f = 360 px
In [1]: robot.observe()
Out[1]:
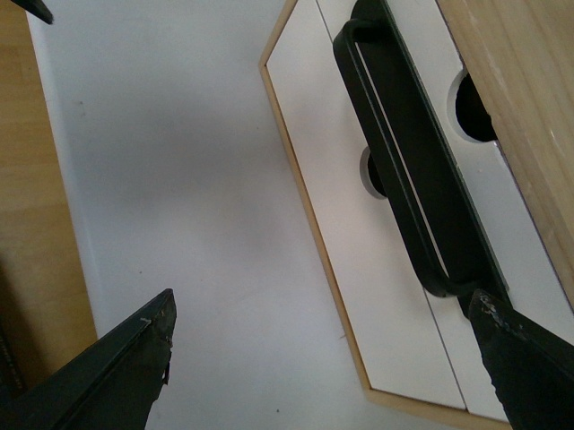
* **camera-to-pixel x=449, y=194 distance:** 19 cm
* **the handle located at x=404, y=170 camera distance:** 18 cm
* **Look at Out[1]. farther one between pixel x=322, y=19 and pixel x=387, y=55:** Pixel x=322, y=19
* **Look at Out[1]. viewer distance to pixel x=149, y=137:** 31 cm
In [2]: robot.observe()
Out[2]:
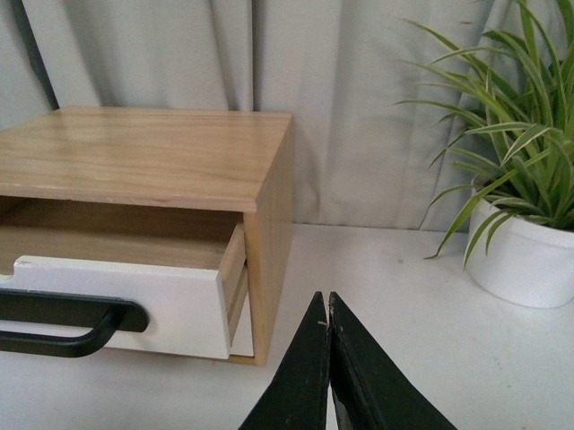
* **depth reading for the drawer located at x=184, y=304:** 23 cm
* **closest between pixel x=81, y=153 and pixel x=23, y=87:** Pixel x=81, y=153
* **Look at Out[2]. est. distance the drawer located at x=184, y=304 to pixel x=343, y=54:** 39 cm
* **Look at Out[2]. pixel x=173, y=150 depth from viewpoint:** 38 cm
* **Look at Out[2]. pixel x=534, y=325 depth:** 44 cm
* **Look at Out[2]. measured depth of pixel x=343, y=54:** 47 cm
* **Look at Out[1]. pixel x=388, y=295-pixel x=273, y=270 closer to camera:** Pixel x=388, y=295
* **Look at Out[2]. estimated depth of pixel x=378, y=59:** 47 cm
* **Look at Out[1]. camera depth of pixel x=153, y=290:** 28 cm
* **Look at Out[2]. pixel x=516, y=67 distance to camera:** 45 cm
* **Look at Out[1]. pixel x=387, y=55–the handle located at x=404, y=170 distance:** 7 cm
